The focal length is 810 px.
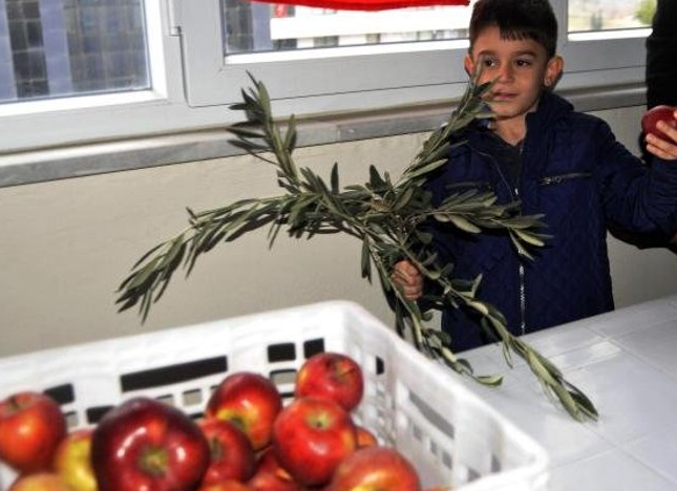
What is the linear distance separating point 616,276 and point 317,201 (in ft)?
3.87

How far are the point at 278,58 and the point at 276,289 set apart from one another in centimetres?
47

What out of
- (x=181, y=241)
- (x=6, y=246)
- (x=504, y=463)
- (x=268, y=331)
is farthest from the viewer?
(x=6, y=246)

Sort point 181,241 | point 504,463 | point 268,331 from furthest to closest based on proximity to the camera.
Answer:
point 181,241 → point 268,331 → point 504,463

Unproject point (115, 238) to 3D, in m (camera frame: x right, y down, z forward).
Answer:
(-0.39, -0.01, 1.43)

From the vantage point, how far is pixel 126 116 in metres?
1.51

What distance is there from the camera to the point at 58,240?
1.38m

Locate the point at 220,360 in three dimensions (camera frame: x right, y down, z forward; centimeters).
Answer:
(-14, 14, 100)

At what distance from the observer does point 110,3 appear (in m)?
1.51

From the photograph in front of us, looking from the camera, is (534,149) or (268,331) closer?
(268,331)

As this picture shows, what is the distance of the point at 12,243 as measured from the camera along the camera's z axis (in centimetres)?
135

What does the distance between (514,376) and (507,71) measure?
24.5 inches

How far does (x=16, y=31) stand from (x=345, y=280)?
2.52ft

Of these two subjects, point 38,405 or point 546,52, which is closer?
point 38,405

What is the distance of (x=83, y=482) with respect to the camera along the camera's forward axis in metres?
0.68

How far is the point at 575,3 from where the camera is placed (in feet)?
6.65

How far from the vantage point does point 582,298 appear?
1.56 metres

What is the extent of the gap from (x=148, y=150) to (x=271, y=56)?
1.28 feet

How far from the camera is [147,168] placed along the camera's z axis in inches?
56.2

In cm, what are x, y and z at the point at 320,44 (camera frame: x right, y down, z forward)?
(-4, -43, 174)

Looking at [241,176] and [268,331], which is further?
[241,176]

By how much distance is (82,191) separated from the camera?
139cm

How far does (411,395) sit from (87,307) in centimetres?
81
